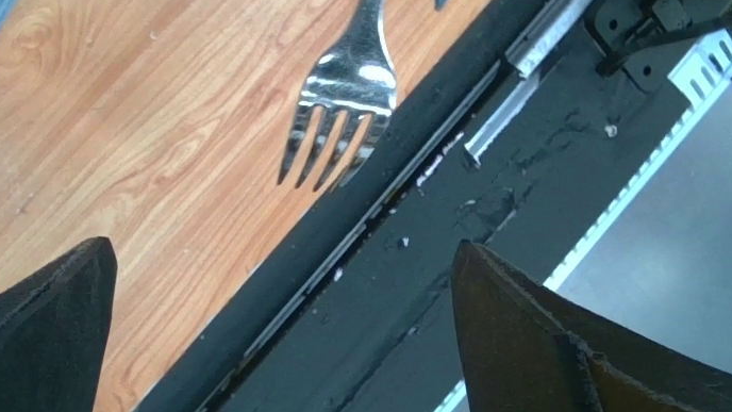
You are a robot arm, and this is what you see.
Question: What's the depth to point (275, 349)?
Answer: 15.8 inches

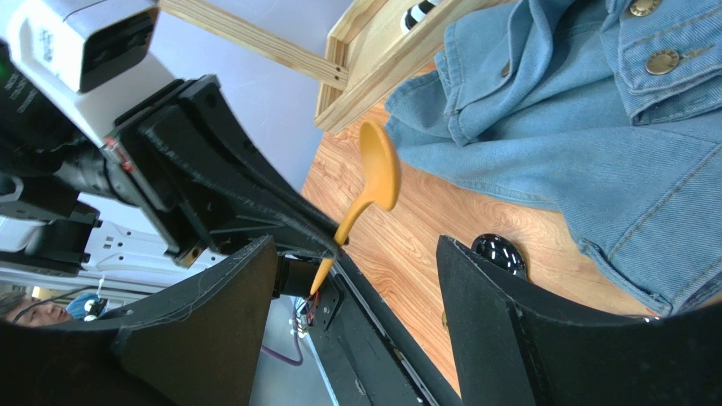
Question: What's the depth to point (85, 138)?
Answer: 8.8 inches

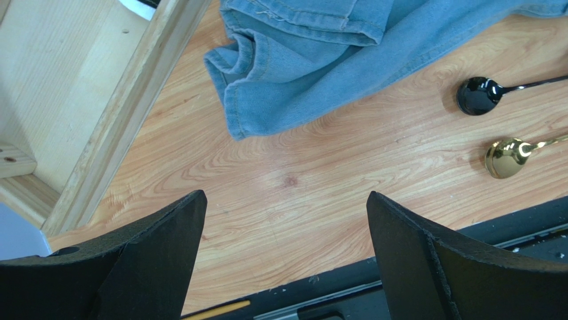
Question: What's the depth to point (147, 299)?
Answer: 3.4 inches

